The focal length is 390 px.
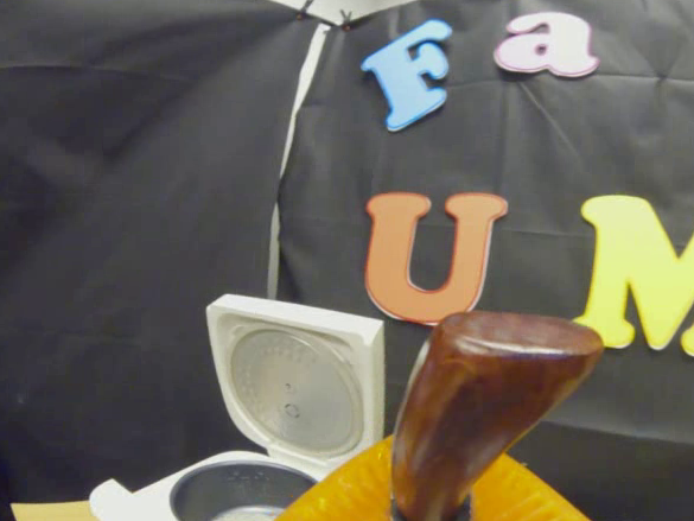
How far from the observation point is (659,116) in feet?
1.65

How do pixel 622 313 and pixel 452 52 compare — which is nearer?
pixel 622 313

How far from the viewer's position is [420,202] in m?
0.77

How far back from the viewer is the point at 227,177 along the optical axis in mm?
980

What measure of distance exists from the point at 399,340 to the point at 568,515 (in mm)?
682

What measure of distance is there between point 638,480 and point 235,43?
1709 millimetres

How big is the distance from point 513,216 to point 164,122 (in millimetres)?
966

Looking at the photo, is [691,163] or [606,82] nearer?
[691,163]

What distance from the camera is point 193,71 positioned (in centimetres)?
98.1

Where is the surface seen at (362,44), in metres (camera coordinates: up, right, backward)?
(0.718, 0.006, -0.946)

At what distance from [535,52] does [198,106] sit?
0.94 m

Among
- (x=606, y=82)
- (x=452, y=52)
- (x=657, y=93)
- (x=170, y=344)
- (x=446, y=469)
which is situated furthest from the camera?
(x=170, y=344)

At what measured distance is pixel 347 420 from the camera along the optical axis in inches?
15.62

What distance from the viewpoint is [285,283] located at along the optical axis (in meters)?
0.91

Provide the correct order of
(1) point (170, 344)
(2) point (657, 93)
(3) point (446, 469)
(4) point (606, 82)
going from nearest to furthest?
(3) point (446, 469), (2) point (657, 93), (4) point (606, 82), (1) point (170, 344)

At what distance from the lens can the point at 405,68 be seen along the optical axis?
854 mm

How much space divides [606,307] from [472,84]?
632 millimetres

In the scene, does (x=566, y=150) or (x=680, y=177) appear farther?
(x=566, y=150)

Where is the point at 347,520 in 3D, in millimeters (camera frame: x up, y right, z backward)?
(-79, -5, -80)

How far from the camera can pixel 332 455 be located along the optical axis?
420mm

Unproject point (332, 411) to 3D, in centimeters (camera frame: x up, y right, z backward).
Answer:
(-19.6, -2.3, -40.8)

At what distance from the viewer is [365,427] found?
38.1 centimetres

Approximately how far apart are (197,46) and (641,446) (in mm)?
1611
